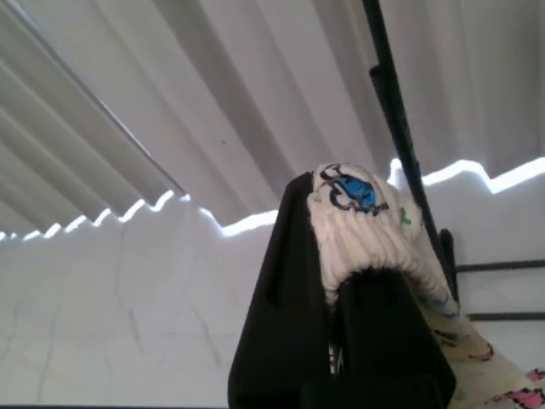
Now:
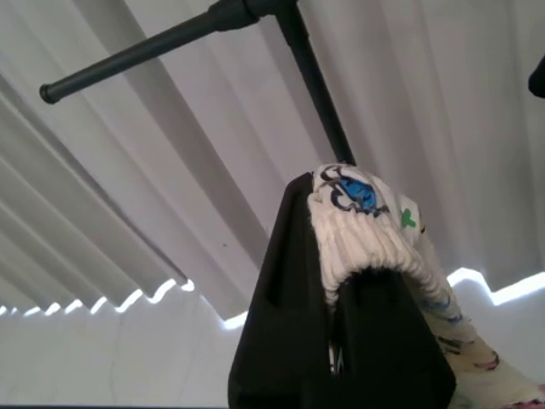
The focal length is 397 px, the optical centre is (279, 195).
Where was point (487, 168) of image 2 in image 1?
[492, 40]
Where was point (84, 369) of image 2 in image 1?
[88, 281]
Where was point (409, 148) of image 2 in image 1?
[413, 23]
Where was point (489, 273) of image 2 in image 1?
[488, 160]
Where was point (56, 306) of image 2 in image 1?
[56, 226]
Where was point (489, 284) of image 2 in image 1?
[488, 171]
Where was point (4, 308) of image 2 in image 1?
[3, 234]
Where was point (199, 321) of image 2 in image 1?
[199, 232]
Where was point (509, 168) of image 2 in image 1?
[515, 39]
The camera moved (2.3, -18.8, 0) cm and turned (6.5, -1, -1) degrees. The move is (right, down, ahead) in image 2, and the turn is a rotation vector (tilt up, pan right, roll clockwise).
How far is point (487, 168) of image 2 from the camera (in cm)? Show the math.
Match in image 1: (492, 40)
Lens distortion: small
Without the rotation = (492, 40) rotated by (-6.5, 1, 1) degrees = (495, 92)
Disparity in y = 92 - 168 = -76 px
Pixels from centre = 92 - 195 = -103 px
Depth = (focal length × move down - pixels from centre × move ahead) / disparity = (397 × (-18.8) - (-103) × 0) / (-76) = (-7463.6 - 0) / (-76) = -7463.6 / (-76) = 98.2 cm
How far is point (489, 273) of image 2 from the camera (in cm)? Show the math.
Match in image 1: (488, 160)
Lens distortion: small
Without the rotation = (488, 160) rotated by (-6.5, 1, 1) degrees = (496, 209)
Disparity in y = 209 - 273 = -64 px
Pixels from centre = 209 - 195 = 14 px
Depth = (focal length × move down - pixels from centre × move ahead) / disparity = (397 × (-18.8) - 14 × 0) / (-64) = (-7463.6 - 0) / (-64) = -7463.6 / (-64) = 116.6 cm
